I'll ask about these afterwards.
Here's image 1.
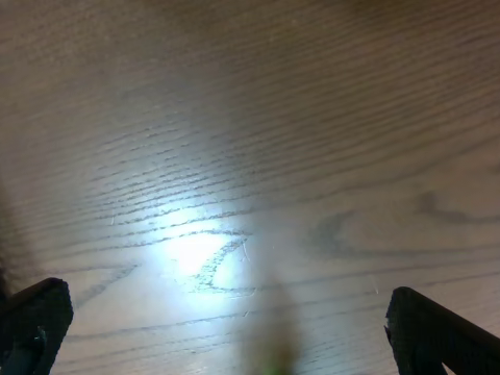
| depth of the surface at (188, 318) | 0.271 m |
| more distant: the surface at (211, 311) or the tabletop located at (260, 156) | the surface at (211, 311) |
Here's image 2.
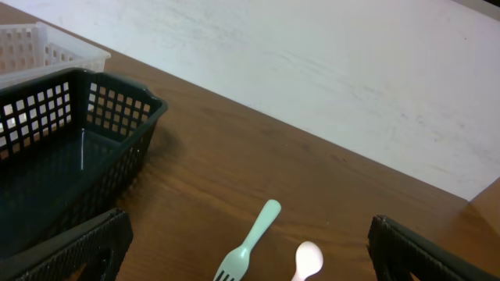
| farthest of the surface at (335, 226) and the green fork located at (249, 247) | the surface at (335, 226) |
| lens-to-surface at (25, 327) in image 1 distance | 0.074 m |
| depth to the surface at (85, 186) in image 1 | 0.222 m |
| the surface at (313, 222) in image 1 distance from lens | 0.247 m |
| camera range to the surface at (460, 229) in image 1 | 0.258 m |
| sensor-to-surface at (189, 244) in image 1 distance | 0.246 m |
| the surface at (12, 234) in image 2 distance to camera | 0.218 m |
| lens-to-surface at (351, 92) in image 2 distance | 0.569 m |
